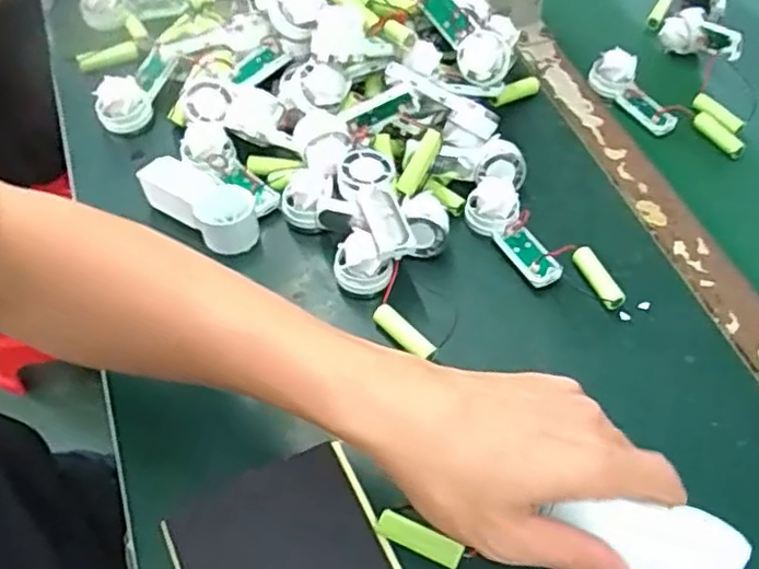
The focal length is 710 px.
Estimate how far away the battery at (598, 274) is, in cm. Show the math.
Endpoints: (576, 248), (620, 309)
True size ~ 5.4 cm
Size in the image = sqrt((620 - 576)**2 + (309 - 248)**2) = 75 px
Depth = focal length * true size / size in the image = 710 * 5.4 / 75 = 51.1 cm
